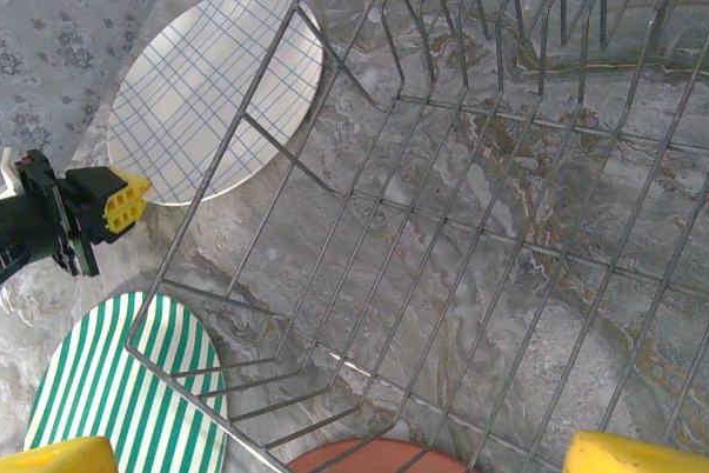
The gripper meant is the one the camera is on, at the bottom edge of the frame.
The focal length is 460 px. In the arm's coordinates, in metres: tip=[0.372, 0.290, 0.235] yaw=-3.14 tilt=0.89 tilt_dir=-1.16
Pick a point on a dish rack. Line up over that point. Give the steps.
Dish rack: pixel (542, 52)
Going straight down, the gripper lands at: (499, 451)
Offset right in the image ≈ 0.064 m
Offset up in the image ≈ 0.226 m
Image right, in the arm's axes = (cos(yaw), sin(yaw)) = (cos(-3.14), sin(-3.14)) = (-1.000, -0.002)
Image up, in the arm's axes = (-sin(yaw), cos(yaw)) = (0.002, -1.000)
Move = offset right × image right + offset up × image up = 0.064 × (-1.000, -0.002) + 0.226 × (0.002, -1.000) = (-0.064, -0.226) m
Goal = tip + move = (0.372, 0.290) + (-0.064, -0.226) = (0.308, 0.064) m
Distance to move = √((-0.064)² + (-0.226)²) = 0.235 m
Lined up before the move (within 0.02 m)? 0.235 ≥ 0.02, so no
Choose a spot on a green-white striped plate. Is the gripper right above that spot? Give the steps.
Green-white striped plate: pixel (95, 391)
Going straight down, the gripper lands at: (499, 451)
Offset right in the image ≈ -0.360 m
Offset up in the image ≈ 0.060 m
Image right, in the arm's axes = (cos(yaw), sin(yaw)) = (cos(-3.14), sin(-3.14)) = (-1.000, -0.002)
Image up, in the arm's axes = (-sin(yaw), cos(yaw)) = (0.002, -1.000)
Move = offset right × image right + offset up × image up = -0.360 × (-1.000, -0.002) + 0.060 × (0.002, -1.000) = (0.360, -0.059) m
Goal = tip + move = (0.372, 0.290) + (0.360, -0.059) = (0.732, 0.231) m
Distance to move = √(0.360² + (-0.059)²) = 0.365 m
Lined up (within 0.02 m)? 0.365 ≥ 0.02, so no
